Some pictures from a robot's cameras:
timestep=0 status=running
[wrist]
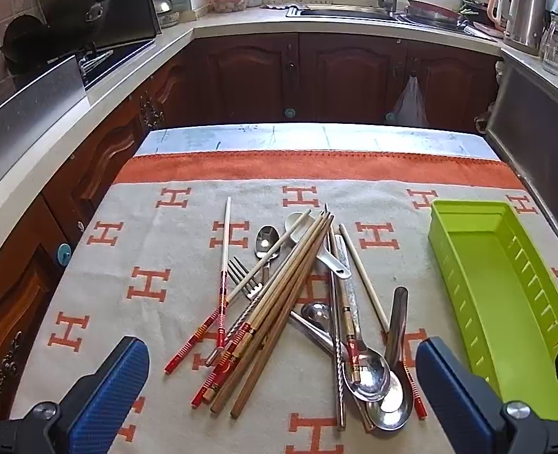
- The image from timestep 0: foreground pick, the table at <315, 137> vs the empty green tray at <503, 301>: The empty green tray.
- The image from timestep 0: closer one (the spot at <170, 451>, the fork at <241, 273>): The spot at <170, 451>.
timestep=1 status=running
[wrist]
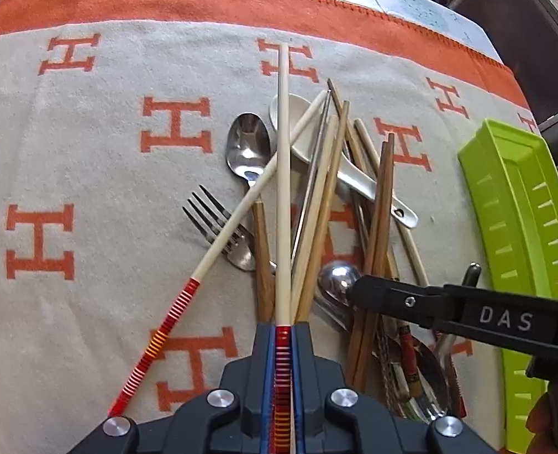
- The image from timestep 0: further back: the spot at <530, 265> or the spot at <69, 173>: The spot at <69, 173>.
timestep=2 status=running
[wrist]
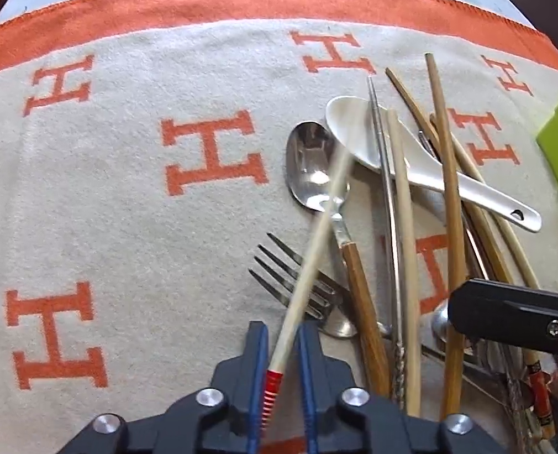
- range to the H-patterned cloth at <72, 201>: 0.138 meters.
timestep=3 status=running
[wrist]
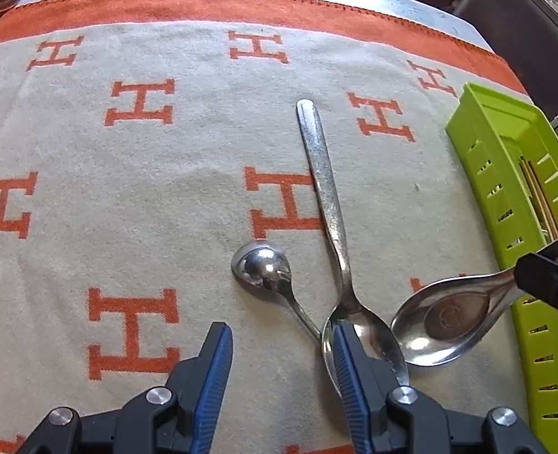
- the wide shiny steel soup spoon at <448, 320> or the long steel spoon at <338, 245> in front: The wide shiny steel soup spoon.
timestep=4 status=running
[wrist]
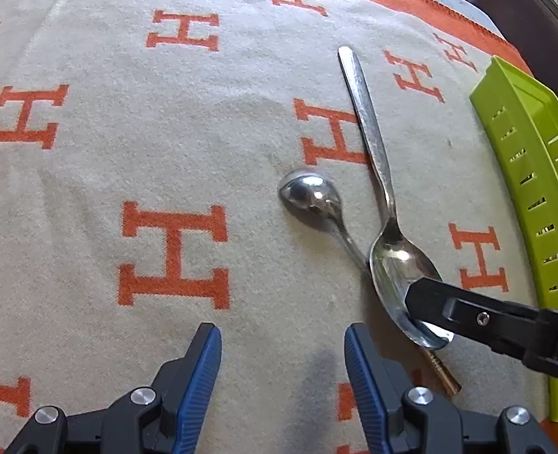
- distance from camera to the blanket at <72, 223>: 0.127 meters.
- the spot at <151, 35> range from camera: 0.178 meters.
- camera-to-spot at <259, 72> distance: 0.188 meters.
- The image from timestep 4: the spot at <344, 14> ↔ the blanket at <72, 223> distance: 0.258 meters.
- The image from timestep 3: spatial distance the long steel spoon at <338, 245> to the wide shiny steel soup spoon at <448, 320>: 0.072 meters.
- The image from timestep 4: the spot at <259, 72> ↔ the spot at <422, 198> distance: 0.121 meters.
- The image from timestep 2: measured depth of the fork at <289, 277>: 0.139 meters.
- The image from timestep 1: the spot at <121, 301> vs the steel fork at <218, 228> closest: The spot at <121, 301>.
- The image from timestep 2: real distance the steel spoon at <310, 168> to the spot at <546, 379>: 0.165 meters.
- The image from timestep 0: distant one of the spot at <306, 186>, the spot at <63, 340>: The spot at <306, 186>.
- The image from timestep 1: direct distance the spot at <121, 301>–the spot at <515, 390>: 0.295 meters.
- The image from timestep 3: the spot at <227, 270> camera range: 0.168 meters.
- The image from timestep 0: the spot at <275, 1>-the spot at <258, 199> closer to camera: The spot at <258, 199>.
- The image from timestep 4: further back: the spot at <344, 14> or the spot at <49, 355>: The spot at <344, 14>.
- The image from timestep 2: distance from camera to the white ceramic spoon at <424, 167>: 0.160 meters.
